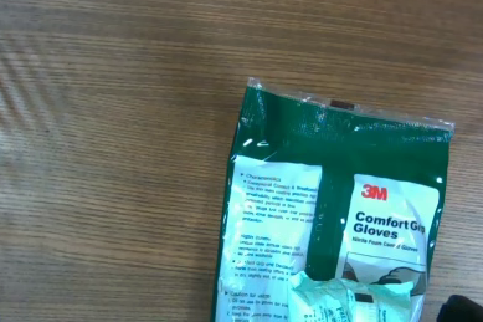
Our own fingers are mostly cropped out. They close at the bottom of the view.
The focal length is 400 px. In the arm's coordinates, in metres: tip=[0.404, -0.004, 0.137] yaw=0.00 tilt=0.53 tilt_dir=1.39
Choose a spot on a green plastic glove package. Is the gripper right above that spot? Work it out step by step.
Green plastic glove package: at (339, 164)
Spot straight below the gripper: (201, 251)
Error right in the image ≈ 0.079 m
Error up in the image ≈ 0.051 m
Image right, in the arm's axes = (cos(yaw), sin(yaw)) = (cos(0.00), sin(0.00)) = (1.000, 0.000)
Image up, in the arm's axes = (-sin(yaw), cos(yaw)) = (0.000, 1.000)
Move = error right * image right + error up * image up = 0.079 * (1.000, 0.000) + 0.051 * (0.000, 1.000) = (0.079, 0.051) m
New position = tip + move = (0.404, -0.004) + (0.079, 0.051) = (0.483, 0.047) m
Length of the move = sqrt(0.079^2 + 0.051^2) = 0.094 m
Lined up (within 0.02 m)? 0.094 >= 0.02, so no
